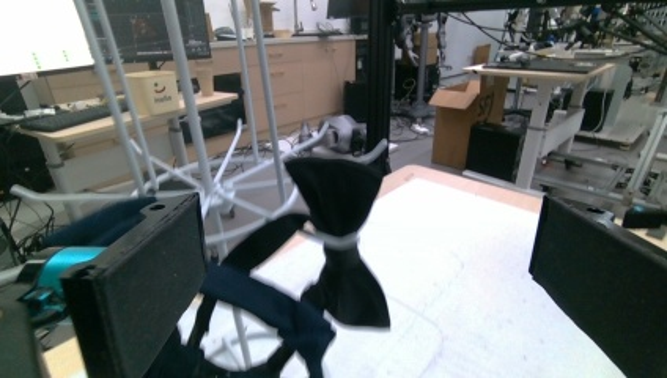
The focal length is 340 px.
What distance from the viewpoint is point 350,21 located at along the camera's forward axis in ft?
11.225

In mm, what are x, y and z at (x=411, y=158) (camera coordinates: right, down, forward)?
(575, -223, 2530)

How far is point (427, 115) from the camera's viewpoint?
3454mm

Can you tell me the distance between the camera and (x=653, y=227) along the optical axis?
37.1 cm

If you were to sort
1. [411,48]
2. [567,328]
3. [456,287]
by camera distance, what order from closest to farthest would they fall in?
[567,328] → [456,287] → [411,48]

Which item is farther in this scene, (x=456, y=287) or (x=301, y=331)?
(x=456, y=287)

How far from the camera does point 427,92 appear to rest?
3.662 metres

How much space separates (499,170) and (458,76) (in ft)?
8.598

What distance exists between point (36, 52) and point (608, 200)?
8.855 ft

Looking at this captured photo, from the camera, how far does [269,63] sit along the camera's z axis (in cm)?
278.2

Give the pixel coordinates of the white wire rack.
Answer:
[260, 189]

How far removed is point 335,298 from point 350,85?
316.2cm

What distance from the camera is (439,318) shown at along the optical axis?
14.60 inches

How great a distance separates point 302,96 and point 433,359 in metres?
2.980

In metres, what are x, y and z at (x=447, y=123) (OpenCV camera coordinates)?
(0.743, -0.423, 2.227)

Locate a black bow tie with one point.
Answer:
[339, 237]

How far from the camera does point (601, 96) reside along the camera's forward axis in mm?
2661

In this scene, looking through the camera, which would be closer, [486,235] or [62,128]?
[486,235]

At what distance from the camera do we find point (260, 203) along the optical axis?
6.492 feet
